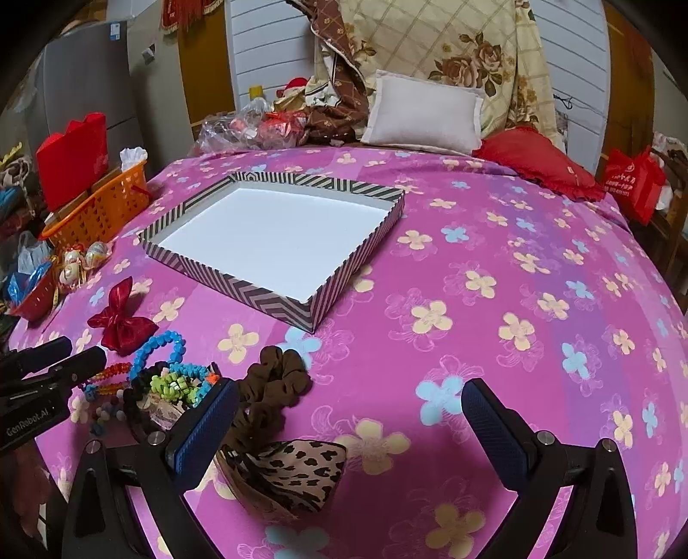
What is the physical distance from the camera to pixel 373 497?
0.128 metres

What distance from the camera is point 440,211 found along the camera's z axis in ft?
1.167

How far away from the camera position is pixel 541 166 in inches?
19.10

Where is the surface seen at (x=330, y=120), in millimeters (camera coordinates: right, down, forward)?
(-54, -635, 747)

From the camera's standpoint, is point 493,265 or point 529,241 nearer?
point 493,265

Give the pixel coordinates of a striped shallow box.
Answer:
[241, 284]

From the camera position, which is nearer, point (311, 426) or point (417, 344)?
point (311, 426)

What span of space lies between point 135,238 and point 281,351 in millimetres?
406

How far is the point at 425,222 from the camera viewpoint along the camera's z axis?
1.096 ft

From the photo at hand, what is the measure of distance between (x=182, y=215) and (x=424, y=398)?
1.427ft

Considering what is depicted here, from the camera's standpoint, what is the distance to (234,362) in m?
0.198

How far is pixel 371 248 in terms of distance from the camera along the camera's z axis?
0.882 feet

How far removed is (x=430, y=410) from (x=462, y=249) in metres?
0.203

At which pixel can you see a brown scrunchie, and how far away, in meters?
[275, 387], 0.164 meters

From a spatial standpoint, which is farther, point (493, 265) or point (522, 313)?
point (493, 265)

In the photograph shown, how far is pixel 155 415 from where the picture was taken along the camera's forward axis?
0.148 m

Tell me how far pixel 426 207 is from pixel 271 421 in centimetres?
34.9

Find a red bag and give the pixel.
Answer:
(637, 181)

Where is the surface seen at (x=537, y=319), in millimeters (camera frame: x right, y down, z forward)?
(187, 14, 211)

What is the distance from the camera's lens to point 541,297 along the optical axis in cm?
23.0

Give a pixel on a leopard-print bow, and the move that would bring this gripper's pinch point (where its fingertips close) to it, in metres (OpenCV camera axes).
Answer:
(293, 473), offset (-0.033, 0.066, 0.006)
